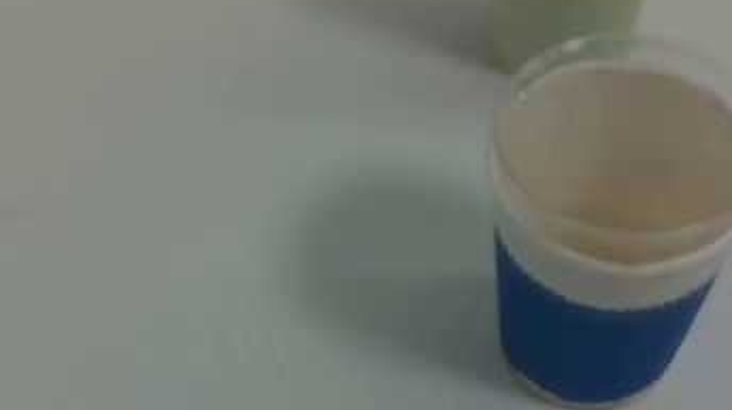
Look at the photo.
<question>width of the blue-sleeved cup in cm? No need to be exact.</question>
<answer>approx. 7 centimeters</answer>
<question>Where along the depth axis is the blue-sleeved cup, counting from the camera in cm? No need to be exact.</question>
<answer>approx. 38 centimeters</answer>
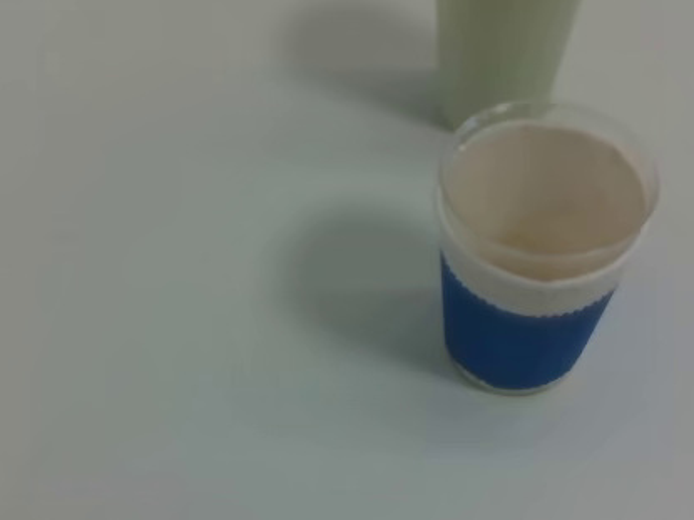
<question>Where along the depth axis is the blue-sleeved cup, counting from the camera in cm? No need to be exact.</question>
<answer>approx. 38 centimeters</answer>
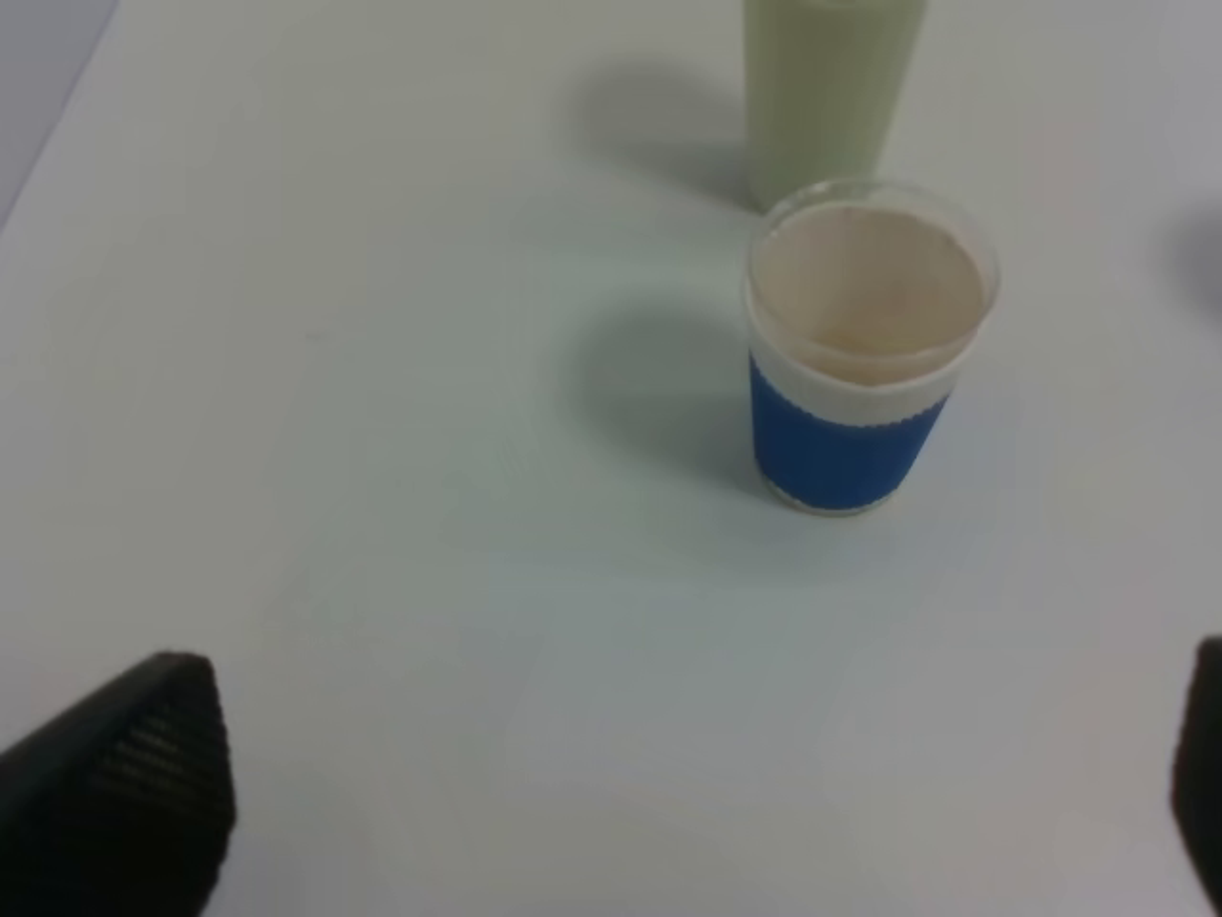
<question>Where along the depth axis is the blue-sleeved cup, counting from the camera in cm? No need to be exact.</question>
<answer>approx. 38 centimeters</answer>
